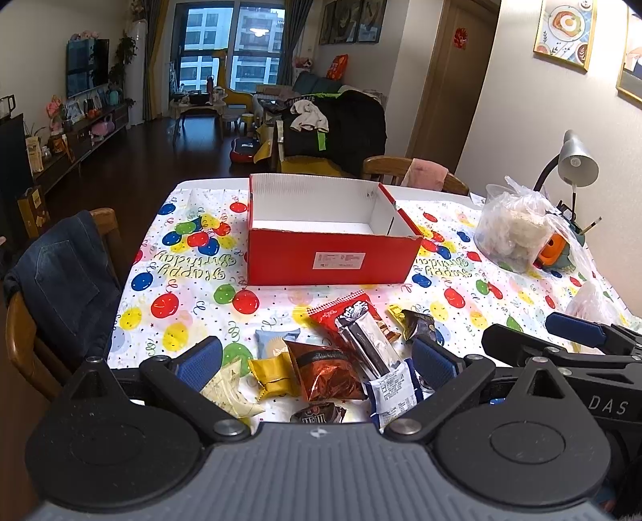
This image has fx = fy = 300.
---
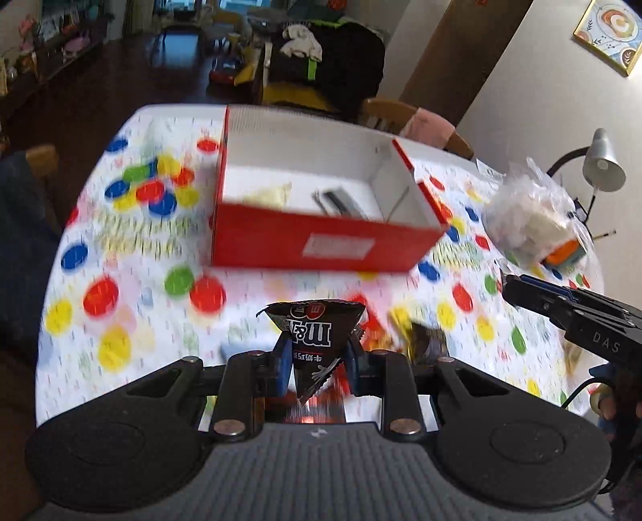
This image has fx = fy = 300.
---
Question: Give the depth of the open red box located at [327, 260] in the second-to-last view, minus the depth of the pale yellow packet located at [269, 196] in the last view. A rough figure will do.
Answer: 9 cm

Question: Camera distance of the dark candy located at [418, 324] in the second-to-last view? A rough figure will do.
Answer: 42 cm

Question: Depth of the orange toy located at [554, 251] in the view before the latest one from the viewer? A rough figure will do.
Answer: 65 cm

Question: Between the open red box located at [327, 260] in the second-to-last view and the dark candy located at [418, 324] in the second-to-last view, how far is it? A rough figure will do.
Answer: 17 cm

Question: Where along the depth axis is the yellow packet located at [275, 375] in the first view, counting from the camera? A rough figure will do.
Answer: 34 cm

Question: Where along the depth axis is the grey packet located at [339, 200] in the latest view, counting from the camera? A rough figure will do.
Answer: 46 cm

